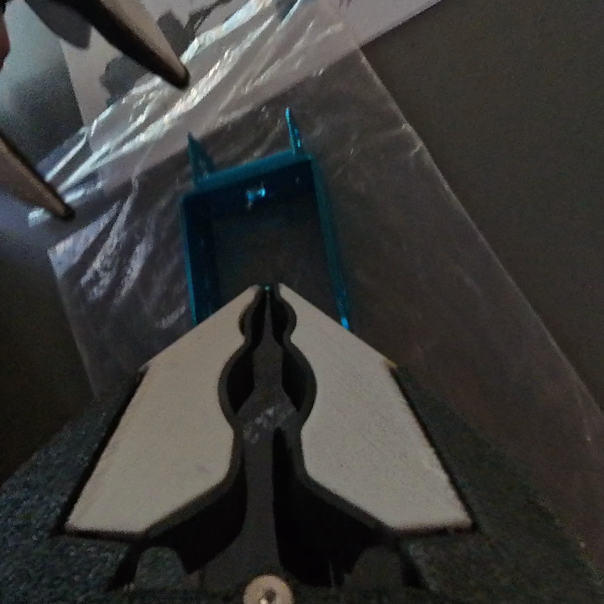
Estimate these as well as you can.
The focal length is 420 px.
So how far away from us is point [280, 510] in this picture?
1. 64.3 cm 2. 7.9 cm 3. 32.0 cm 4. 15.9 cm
4. 15.9 cm
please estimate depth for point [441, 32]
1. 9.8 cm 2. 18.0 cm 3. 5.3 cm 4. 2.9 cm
2. 18.0 cm
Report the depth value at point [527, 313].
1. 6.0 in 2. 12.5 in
1. 6.0 in
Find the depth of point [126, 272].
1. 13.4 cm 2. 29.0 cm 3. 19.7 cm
3. 19.7 cm
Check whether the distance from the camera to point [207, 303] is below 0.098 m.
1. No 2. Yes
1. No
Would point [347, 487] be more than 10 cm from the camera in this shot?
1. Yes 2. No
2. No
